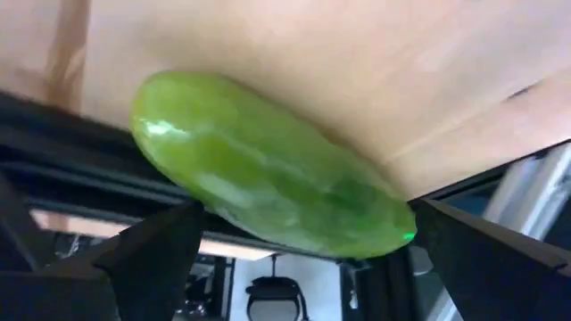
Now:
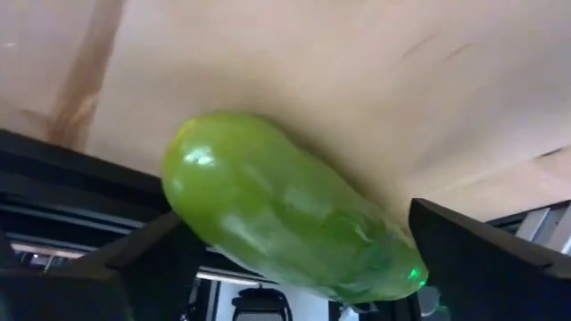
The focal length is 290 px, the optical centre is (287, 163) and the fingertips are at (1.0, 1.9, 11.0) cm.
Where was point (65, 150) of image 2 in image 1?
[62, 107]
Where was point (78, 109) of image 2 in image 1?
[69, 65]
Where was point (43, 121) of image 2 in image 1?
[40, 81]
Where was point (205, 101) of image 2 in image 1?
[179, 56]
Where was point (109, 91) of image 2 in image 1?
[93, 45]
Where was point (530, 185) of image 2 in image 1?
[507, 131]
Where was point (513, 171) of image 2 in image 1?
[487, 115]
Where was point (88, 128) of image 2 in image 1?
[81, 85]
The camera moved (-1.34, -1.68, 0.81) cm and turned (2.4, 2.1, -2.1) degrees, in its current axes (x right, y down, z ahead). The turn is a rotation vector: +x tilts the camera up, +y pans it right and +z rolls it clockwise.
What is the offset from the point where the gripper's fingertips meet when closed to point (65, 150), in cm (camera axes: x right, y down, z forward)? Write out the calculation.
In image 1: (62, 107)
Lens distortion: small
Without the rotation = (62, 107) rotated by (-2.4, -2.1, 2.1) degrees = (48, 109)
Parallax in y = 109 − 150 = -41 px
Pixels from centre = 109 − 163 = -54 px
Depth = (focal length × move down − pixels from centre × move ahead) / parallax = (290 × (-1.68) − (-54) × 0.81) / (-41) = (-487.2 − (-43.74)) / (-41) = -443.46 / (-41) = 10.8 cm
Right of the camera = (x − centre x) × depth / focal length = (65 − 287) × 10.8 / 290 = -8.3 cm
Down from the camera = (y − centre y) × depth / focal length = (150 − 163) × 10.8 / 290 = -0.5 cm
From the fingertips = (right, down, depth) − fingertips = (-8.3, -0.5, 10.8) − (1.0, 1.9, 11.0) = (-9.3, -2.4, -0.2) cm
Between the fingers? no
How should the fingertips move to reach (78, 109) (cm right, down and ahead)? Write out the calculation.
In image 1: (69, 65)
Lens distortion: small
Without the rotation = (69, 65) rotated by (-2.4, -2.1, 2.1) degrees = (59, 68)
Parallax in y = 68 − 109 = -41 px
Pixels from centre = 68 − 163 = -95 px
Depth = (focal length × move down − pixels from centre × move ahead) / parallax = (290 × (-1.68) − (-95) × 0.81) / (-41) = (-487.2 − (-76.95)) / (-41) = -410.25 / (-41) = 10.0 cm
Right of the camera = (x − centre x) × depth / focal length = (78 − 287) × 10.0 / 290 = -7.2 cm
Down from the camera = (y − centre y) × depth / focal length = (109 − 163) × 10.0 / 290 = -1.9 cm
From the fingertips = (right, down, depth) − fingertips = (-7.2, -1.9, 10.0) − (1.0, 1.9, 11.0) = (-8.2, -3.8, -1.0) cm
Between the fingers? no
